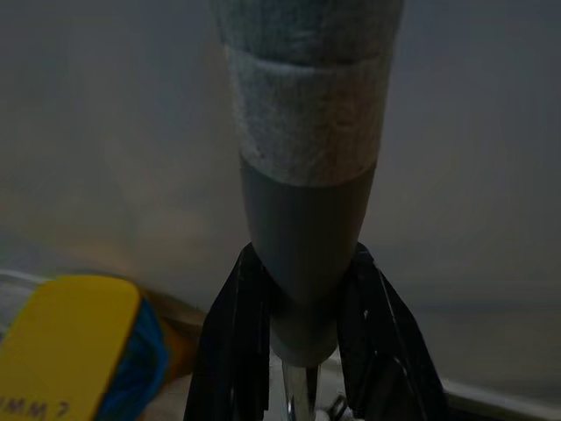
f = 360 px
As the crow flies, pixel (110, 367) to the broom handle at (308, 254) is 56.8 cm.
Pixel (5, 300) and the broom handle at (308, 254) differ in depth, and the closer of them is the broom handle at (308, 254).
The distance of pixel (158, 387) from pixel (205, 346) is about 60.0 cm.
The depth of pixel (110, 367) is 52.0 cm.
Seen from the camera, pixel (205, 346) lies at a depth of 6.7 cm.
